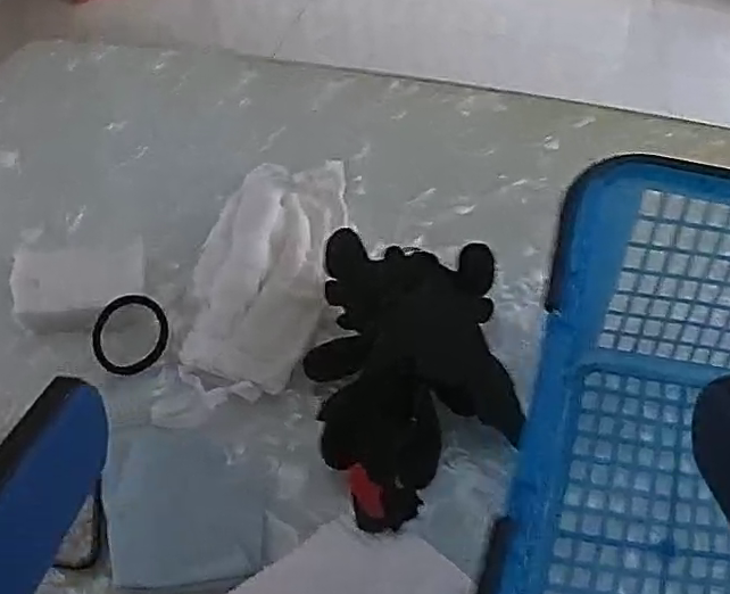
What distance is the spot at 423,49 from the camera at?
Approximately 1.256m.
I want to know how far the black plush toy @ 411,371 is from the camera.
0.305m or so.
Say the depth of the blue plastic lattice basket @ 648,503.
Close to 0.296m.
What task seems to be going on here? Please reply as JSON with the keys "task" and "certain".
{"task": "possibly picking up items from the table and putting them in the basket", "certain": false}
closest to cam between the spot at 681,394 and the spot at 251,308?
Pretty sure it's the spot at 681,394.
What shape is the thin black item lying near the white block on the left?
It is a round ring, open in the middle.
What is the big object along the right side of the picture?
It is a blue plastic basket with a lattice of square holes.
